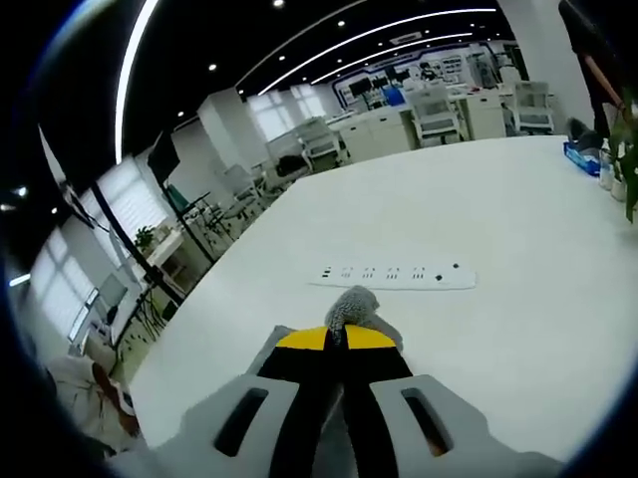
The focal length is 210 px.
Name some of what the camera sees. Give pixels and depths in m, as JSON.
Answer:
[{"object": "white power strip", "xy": [394, 274], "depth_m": 0.323}]

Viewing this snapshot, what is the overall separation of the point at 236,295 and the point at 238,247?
0.27 meters

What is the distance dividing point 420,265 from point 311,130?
2644 mm

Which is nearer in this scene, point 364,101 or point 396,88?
point 396,88

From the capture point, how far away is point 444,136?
2.02 m

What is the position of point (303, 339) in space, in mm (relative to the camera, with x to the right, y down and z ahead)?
(-13, 51, 91)

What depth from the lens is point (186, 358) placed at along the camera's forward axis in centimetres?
33.2

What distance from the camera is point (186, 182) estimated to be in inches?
145.20

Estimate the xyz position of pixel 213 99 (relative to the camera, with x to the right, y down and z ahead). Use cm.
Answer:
(-236.9, -271.4, 318.0)

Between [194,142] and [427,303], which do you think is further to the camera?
[194,142]

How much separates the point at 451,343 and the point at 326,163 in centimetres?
274.8

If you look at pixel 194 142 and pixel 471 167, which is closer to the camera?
pixel 471 167

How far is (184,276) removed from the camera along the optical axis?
2.70 metres

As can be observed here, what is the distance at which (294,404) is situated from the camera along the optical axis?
0.05 metres

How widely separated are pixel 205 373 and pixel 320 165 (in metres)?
2.73

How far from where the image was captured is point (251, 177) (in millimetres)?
3210

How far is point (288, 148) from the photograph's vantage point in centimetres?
263.6

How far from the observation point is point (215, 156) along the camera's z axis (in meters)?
4.18
